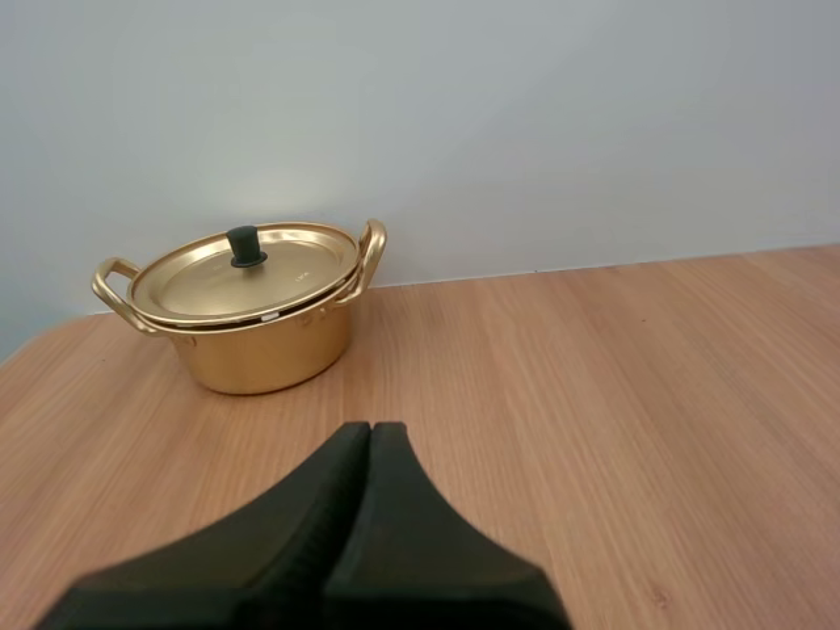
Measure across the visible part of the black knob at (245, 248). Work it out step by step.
Physical size ≈ 3.0 cm
Edges: (241, 227), (250, 266)
Size in pixels = √((250 - 241)² + (266 - 227)²) = 40 px
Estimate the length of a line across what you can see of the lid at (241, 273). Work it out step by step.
Physical size ≈ 16.6 cm
Edges: (131, 303), (356, 243)
Size in pixels = √((356 - 131)² + (303 - 243)²) = 233 px
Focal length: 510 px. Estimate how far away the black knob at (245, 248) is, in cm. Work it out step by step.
Depth = focal length · physical size / size in pixels = 510 · 3.0 / 40 = 38.2 cm
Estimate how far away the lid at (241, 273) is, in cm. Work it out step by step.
Depth = focal length · physical size / size in pixels = 510 · 16.6 / 233 = 36.3 cm
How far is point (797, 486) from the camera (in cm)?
26.5
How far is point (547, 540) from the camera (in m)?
0.250
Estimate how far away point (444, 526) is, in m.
0.070
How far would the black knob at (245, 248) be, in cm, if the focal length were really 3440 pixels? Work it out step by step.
Depth = focal length · physical size / size in pixels = 3440 · 3.0 / 40 = 258.0 cm
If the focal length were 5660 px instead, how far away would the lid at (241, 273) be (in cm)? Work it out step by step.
Depth = focal length · physical size / size in pixels = 5660 · 16.6 / 233 = 403.2 cm
